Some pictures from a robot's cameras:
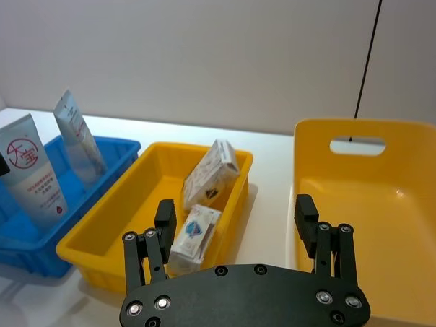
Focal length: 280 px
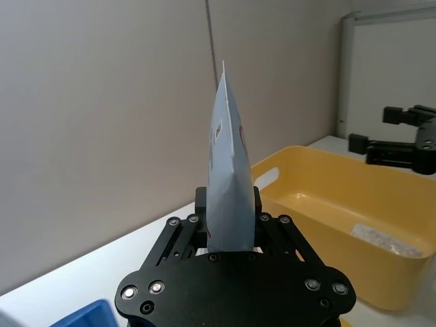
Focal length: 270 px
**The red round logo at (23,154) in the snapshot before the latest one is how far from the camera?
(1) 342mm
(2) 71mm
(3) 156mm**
1

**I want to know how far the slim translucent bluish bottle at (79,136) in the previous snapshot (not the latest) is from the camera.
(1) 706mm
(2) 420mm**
2

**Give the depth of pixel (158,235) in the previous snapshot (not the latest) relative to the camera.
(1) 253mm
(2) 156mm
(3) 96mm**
2

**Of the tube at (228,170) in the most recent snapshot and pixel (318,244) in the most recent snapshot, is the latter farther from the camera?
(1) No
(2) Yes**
2

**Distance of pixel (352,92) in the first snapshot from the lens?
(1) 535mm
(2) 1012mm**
1

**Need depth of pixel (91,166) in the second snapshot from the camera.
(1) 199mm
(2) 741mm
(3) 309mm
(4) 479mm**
4

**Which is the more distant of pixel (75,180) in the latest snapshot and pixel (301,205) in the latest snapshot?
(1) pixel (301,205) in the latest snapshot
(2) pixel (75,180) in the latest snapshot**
1

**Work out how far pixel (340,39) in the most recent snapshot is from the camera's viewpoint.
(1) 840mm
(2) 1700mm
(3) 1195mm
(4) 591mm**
1

